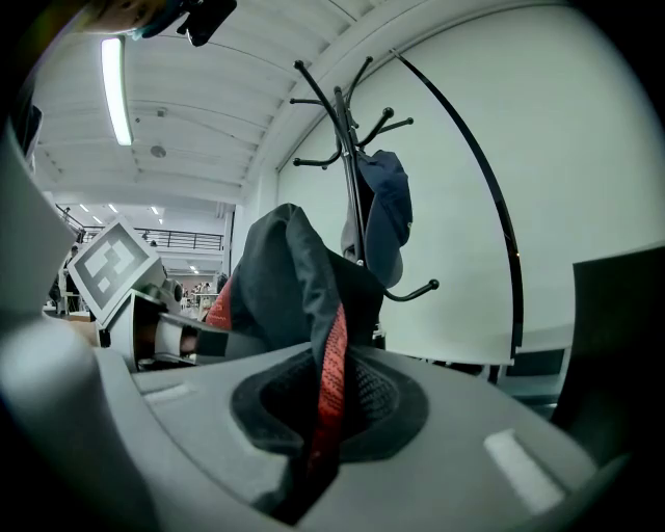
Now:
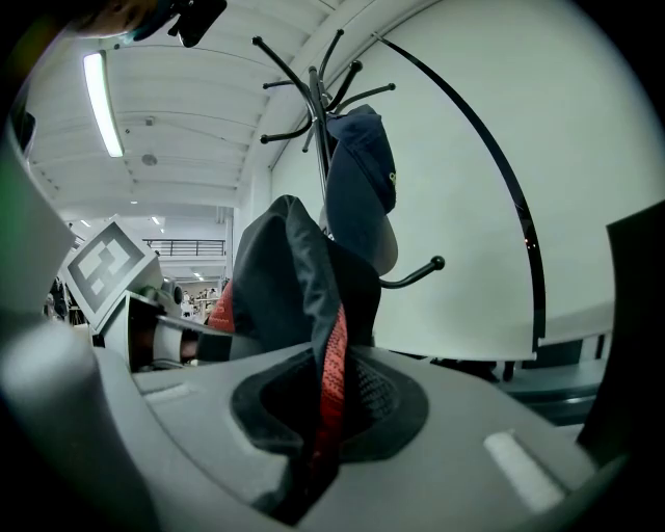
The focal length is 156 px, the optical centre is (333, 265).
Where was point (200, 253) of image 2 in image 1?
[197, 246]
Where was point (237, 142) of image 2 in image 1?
[246, 141]
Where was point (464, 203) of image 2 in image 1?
[460, 228]
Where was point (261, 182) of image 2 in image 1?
[267, 183]
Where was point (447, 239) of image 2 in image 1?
[441, 259]
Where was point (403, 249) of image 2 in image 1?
[406, 268]
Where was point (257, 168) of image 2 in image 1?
[264, 169]
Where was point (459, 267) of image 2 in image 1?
[450, 285]
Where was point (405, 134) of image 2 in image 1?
[414, 159]
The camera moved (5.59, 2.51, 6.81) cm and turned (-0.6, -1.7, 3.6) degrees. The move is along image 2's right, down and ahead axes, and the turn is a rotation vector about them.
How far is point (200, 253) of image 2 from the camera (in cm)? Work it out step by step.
Same point in image 1: (197, 246)
Lens distortion: too large to triangulate
Depth by eye ≈ 589.8 cm
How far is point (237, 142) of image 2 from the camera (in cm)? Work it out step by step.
Same point in image 1: (246, 141)
Lens distortion: too large to triangulate
Depth by eye ≈ 151.6 cm
